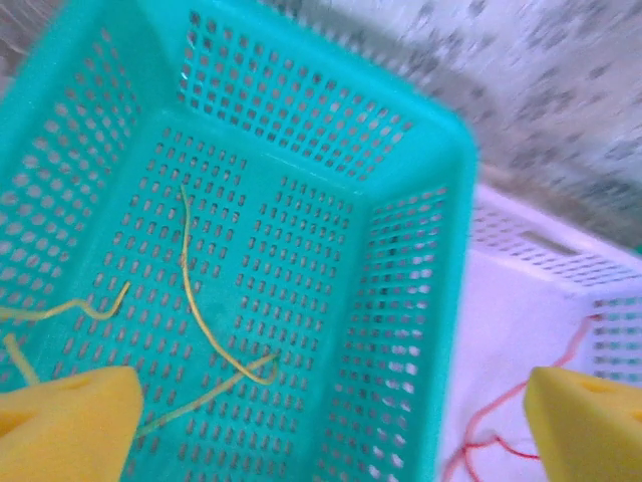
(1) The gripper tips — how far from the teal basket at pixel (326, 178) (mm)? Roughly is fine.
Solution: 267
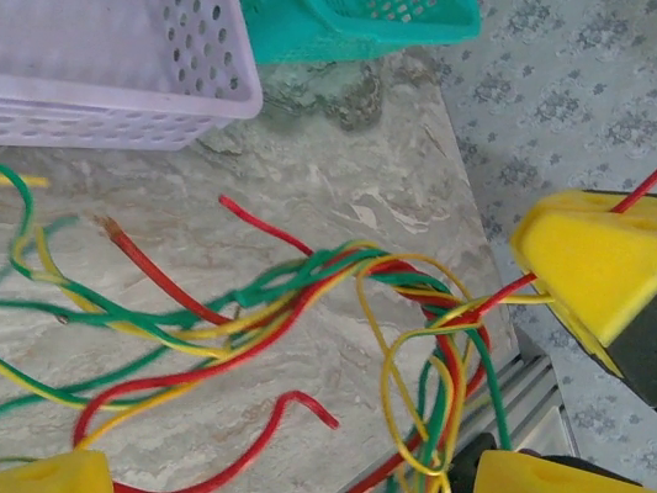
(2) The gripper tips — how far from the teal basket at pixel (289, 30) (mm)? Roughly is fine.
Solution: 323
